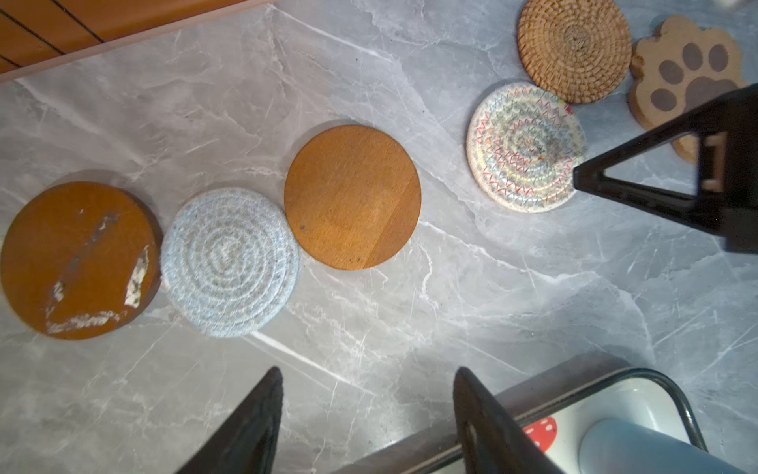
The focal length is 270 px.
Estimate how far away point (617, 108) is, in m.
0.243
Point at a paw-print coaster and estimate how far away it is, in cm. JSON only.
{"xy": [675, 81], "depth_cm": 24.0}
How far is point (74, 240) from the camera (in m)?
0.197
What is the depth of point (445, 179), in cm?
22.8
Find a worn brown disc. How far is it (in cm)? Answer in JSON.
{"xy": [80, 275], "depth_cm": 19.6}
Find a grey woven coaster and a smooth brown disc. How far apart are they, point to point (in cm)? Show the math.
Grey woven coaster: pixel (230, 252), depth ≈ 20.7 cm
Smooth brown disc: pixel (353, 186), depth ≈ 21.2 cm
Difference in the image plane ≈ 10.8 cm
Depth difference = 21.2 − 20.7 = 0.5 cm
Distance = √(difference in the image plane² + depth difference²) = √(10.8² + 0.5²) = 10.8 cm
